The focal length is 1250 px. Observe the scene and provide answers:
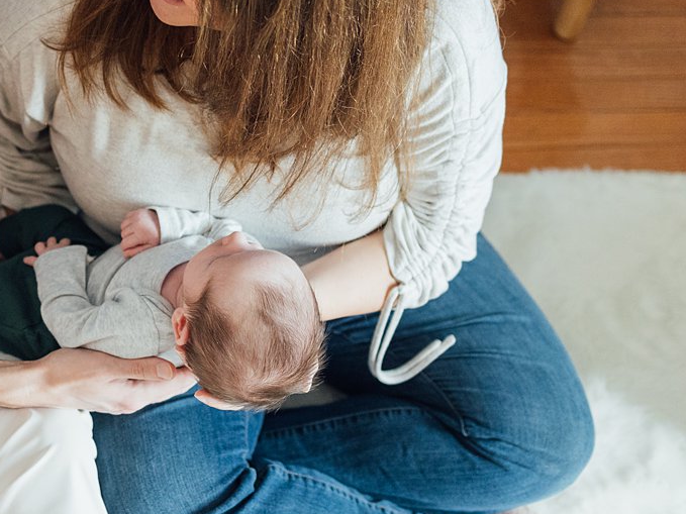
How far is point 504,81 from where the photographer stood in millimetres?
1412

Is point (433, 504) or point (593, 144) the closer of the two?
point (433, 504)

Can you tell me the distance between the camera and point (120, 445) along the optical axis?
1.49 metres

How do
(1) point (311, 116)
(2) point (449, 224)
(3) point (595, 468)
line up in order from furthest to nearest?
(3) point (595, 468), (2) point (449, 224), (1) point (311, 116)

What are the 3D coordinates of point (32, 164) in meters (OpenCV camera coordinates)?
(-0.38, -0.11, 1.52)

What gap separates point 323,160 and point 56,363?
1.21ft

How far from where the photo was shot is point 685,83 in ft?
7.35

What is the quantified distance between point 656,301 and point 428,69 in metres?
0.81

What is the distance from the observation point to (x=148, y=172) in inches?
55.3

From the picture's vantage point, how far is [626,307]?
6.49 feet

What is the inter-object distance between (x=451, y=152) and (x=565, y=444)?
47 cm

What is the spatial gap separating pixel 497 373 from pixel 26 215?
629mm

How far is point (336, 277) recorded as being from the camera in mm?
1490

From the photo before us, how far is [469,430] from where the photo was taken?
1.62 m

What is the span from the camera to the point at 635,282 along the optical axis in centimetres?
200

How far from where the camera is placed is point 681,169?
2.15 meters

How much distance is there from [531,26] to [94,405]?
122 centimetres

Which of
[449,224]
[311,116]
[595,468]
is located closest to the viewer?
[311,116]

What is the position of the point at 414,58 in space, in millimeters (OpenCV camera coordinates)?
(72, -201, 1266)

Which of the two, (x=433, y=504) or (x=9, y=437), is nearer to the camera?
(x=9, y=437)

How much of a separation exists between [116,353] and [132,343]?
0.03m

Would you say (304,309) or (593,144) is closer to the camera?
(304,309)

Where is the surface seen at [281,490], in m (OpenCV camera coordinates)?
(-0.08, 0.28, 1.53)
